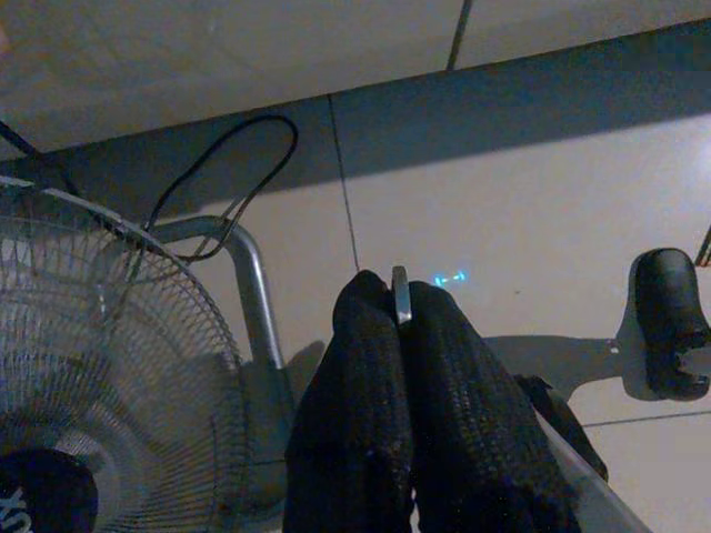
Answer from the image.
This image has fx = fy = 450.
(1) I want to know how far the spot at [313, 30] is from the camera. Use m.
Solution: Its depth is about 0.361 meters.
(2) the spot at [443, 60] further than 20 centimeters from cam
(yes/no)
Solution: yes
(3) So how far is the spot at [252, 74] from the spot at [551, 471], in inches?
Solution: That's roughly 17.2 inches.
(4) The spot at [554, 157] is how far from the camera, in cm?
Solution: The spot at [554, 157] sits about 57.9 centimeters away.
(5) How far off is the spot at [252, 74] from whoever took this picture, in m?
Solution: 0.421 meters.
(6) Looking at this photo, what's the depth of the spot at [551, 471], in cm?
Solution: 5.8 centimeters or so.
